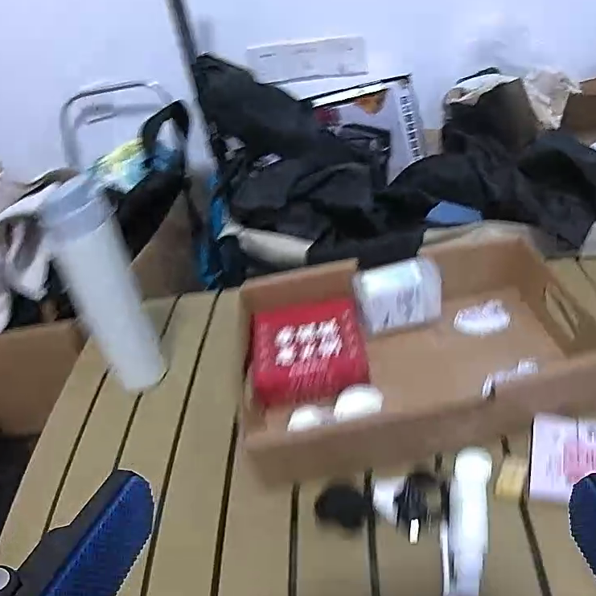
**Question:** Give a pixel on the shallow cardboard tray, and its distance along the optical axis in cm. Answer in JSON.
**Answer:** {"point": [592, 366], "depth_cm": 36.6}

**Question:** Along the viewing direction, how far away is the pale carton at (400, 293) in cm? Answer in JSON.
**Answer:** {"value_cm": 48.6}

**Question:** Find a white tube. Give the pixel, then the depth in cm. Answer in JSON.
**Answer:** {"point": [467, 519], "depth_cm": 32.5}

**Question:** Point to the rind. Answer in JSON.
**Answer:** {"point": null}

